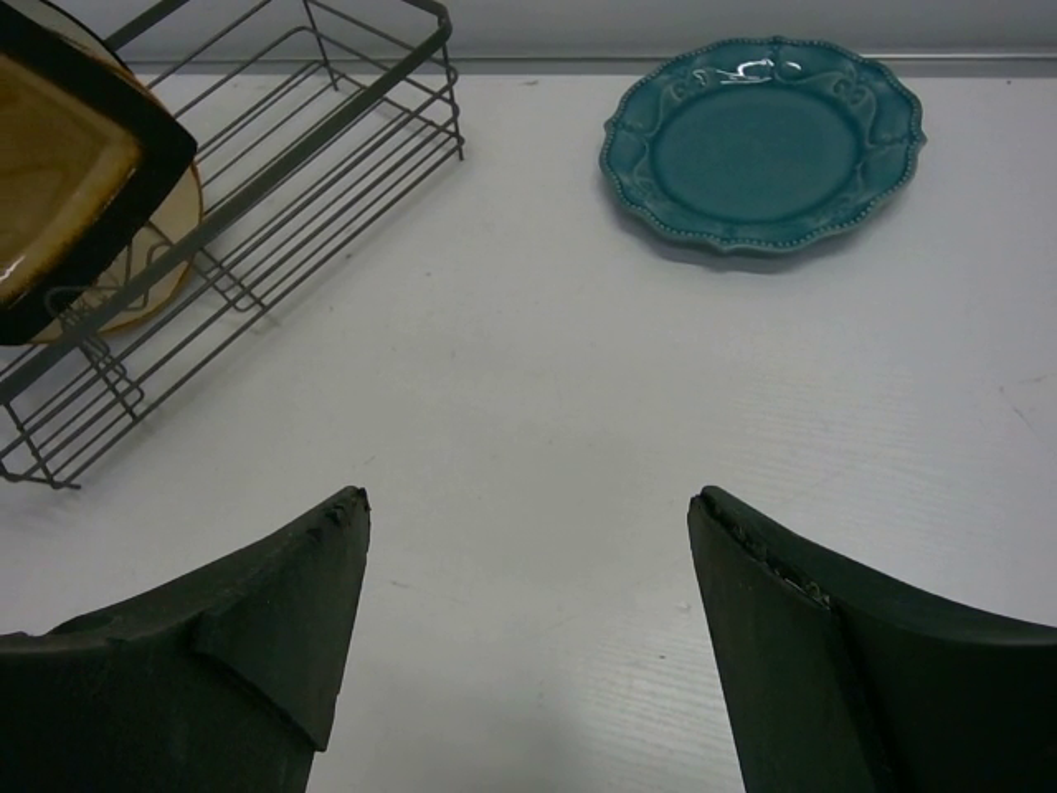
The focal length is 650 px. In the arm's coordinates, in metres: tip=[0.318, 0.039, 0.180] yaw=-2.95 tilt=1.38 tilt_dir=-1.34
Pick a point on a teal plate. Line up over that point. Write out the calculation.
Teal plate: pixel (760, 146)
Going straight down, the gripper lands at: (616, 650)
Offset right in the picture ≈ 0.124 m
Offset up in the picture ≈ 0.314 m
Picture right, in the arm's axes = (cos(yaw), sin(yaw)) = (cos(-2.95), sin(-2.95)) = (-0.982, -0.190)
Picture up, in the arm's axes = (-sin(yaw), cos(yaw)) = (0.190, -0.982)
Move = offset right × picture right + offset up × picture up = 0.124 × (-0.982, -0.190) + 0.314 × (0.190, -0.982) = (-0.062, -0.332) m
Target = tip + move = (0.318, 0.039) + (-0.062, -0.332) = (0.256, -0.293) m
Distance to move = √((-0.062)² + (-0.332)²) = 0.338 m
Lined up before the move (within 0.02 m)? 0.338 ≥ 0.02, so no
